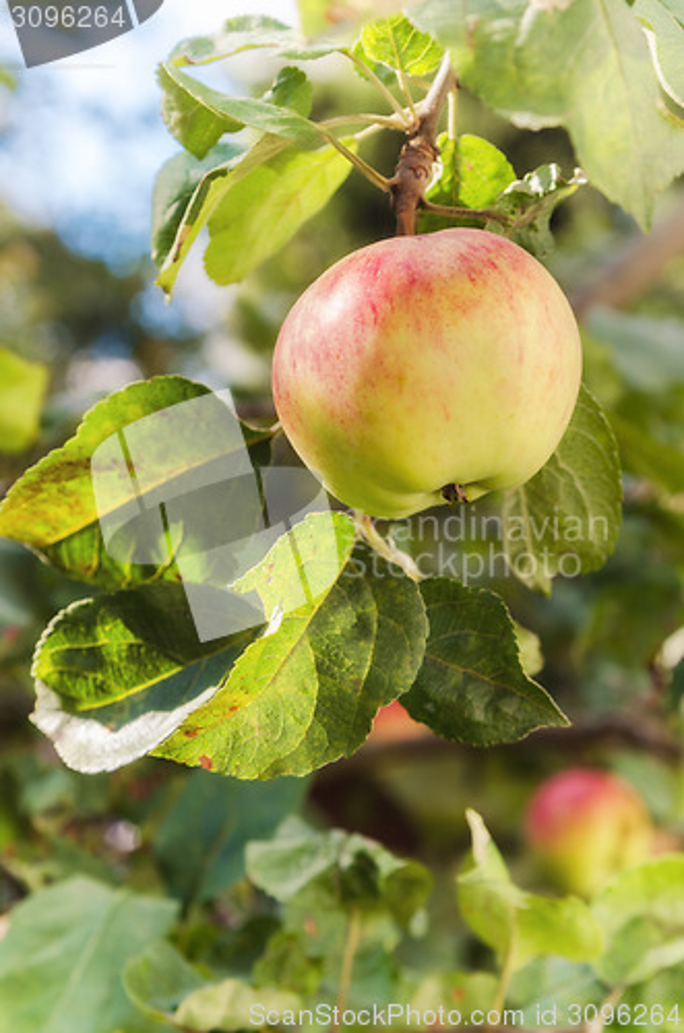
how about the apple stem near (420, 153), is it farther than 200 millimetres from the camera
yes
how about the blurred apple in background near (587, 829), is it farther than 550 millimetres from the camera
yes
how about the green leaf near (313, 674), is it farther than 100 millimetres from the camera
yes
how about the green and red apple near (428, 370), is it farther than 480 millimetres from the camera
no
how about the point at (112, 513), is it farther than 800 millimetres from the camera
no
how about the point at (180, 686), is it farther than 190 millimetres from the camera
yes
